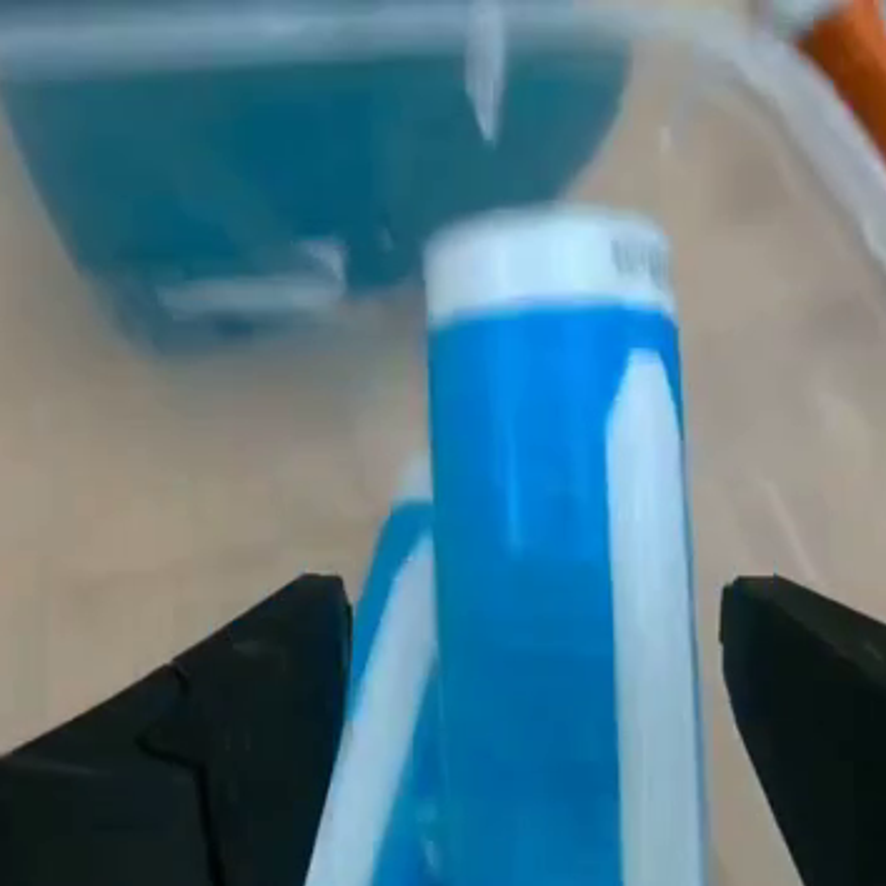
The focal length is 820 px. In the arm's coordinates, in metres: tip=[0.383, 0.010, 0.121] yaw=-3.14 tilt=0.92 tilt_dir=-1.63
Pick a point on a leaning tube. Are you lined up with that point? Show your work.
Leaning tube: at (554, 576)
Spot straight below the gripper: (531, 594)
Gap right in the picture ~ 0.002 m
Gap up in the picture ~ 0.001 m
Picture right, in the arm's axes = (cos(yaw), sin(yaw)) = (cos(-3.14), sin(-3.14)) = (-1.000, -0.002)
Picture up, in the arm's axes = (-sin(yaw), cos(yaw)) = (0.002, -1.000)
Move = gap right * picture right + gap up * picture up = 0.002 * (-1.000, -0.002) + 0.001 * (0.002, -1.000) = (-0.002, -0.001) m
Target = tip + move = (0.383, 0.010) + (-0.002, -0.001) = (0.381, 0.009) m
Length of the move = sqrt((-0.002)**2 + (-0.001)**2) = 0.002 m
Lined up (within 0.02 m)? 0.002 < 0.02, so yes
